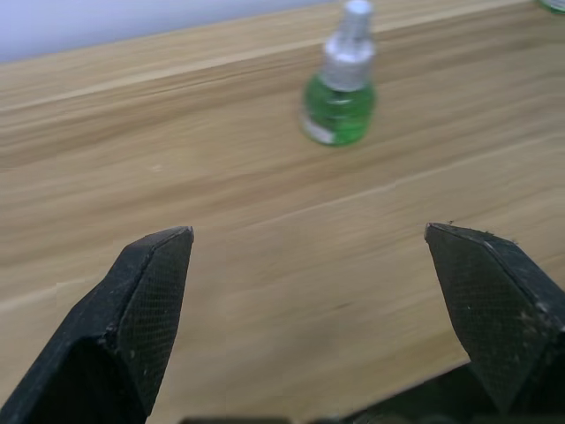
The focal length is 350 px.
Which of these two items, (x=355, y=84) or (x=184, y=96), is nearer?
(x=355, y=84)

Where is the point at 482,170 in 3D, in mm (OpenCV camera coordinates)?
(119, -23, 207)

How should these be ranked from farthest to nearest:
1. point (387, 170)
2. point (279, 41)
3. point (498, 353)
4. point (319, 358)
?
point (279, 41) → point (387, 170) → point (319, 358) → point (498, 353)

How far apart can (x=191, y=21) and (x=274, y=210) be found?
206mm

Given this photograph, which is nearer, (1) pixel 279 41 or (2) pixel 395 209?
(2) pixel 395 209

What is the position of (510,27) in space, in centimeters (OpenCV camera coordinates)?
(19.0, -15.1, 29.0)

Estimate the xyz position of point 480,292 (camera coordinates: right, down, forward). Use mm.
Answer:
(43, 18, 76)

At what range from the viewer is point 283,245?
18.1cm

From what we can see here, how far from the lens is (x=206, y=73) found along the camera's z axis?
0.850 feet

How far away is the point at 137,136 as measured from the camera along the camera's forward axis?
0.744ft

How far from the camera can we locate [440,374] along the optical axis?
0.149 meters

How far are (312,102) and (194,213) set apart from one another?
9.3cm

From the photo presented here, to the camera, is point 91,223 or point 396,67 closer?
point 91,223

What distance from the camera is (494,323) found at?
7.1cm

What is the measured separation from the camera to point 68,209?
198mm

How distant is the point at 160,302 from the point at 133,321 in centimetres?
1.1

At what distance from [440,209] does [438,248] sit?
0.350 ft

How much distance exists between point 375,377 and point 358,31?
6.38 inches

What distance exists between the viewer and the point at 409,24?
291 millimetres

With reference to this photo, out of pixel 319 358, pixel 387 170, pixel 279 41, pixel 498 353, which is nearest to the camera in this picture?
pixel 498 353

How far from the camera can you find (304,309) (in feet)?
0.531

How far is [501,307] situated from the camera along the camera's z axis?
6.9cm

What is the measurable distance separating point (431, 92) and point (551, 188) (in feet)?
0.318
